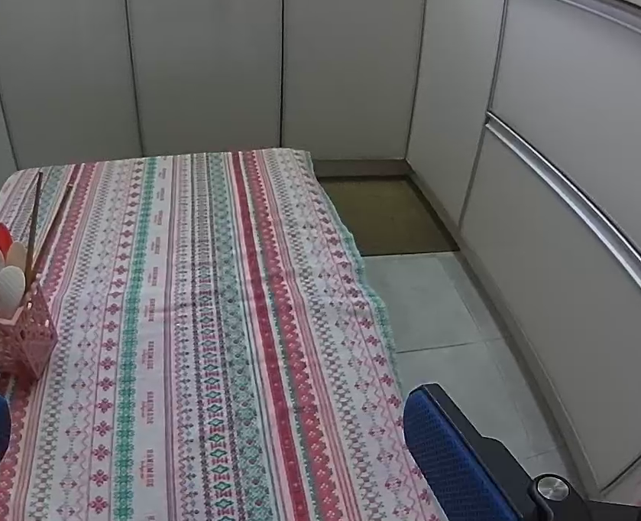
How much more remote from the camera is the spot at pixel (x=467, y=162) than the spot at pixel (x=522, y=151)?
A) 0.531 m B) 0.150 m C) 0.229 m D) 0.349 m
Answer:
C
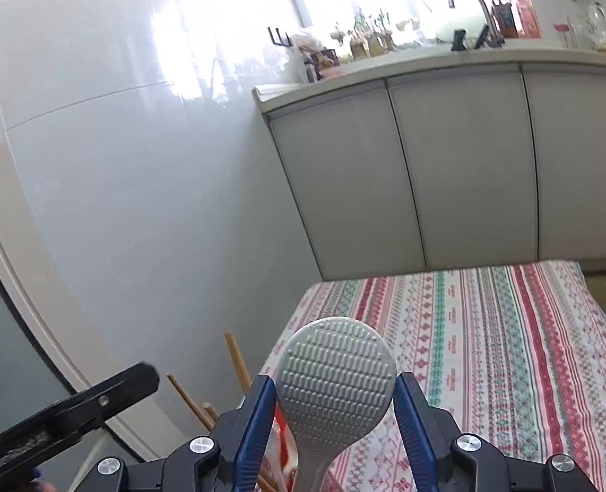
How much more remote from the camera is the spot at pixel (x=164, y=55) than the spot at pixel (x=104, y=144)?
A) 0.213 m B) 0.083 m C) 0.133 m D) 0.340 m
Answer:
C
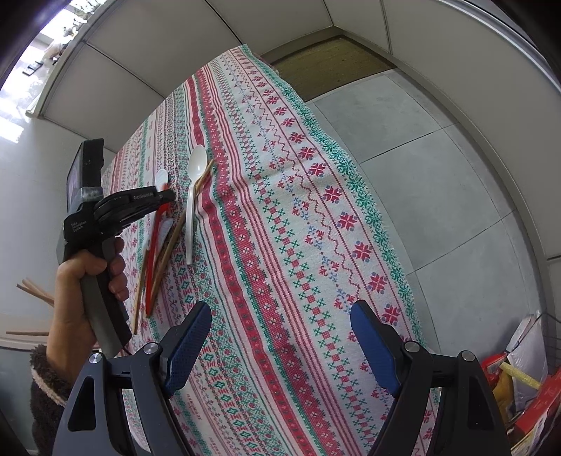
How much more remote from the camera is the spot at pixel (x=278, y=141) than the spot at pixel (x=419, y=330)?
A) 0.066 m B) 0.139 m
Answer:
A
